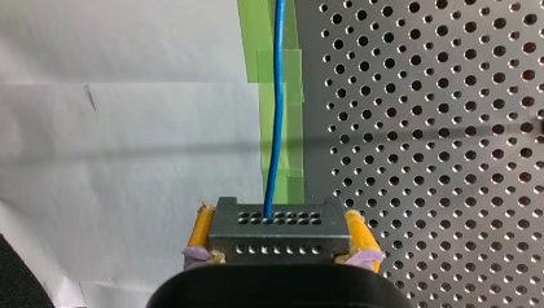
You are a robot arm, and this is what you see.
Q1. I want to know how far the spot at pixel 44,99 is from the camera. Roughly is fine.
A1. approximately 0.44m

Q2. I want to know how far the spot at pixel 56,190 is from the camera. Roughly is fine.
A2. approximately 0.47m

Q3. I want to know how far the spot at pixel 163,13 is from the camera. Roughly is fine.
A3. approximately 0.37m

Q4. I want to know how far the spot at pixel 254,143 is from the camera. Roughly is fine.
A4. approximately 0.37m

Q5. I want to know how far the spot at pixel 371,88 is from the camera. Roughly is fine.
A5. approximately 0.33m

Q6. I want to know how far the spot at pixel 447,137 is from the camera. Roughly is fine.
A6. approximately 0.32m

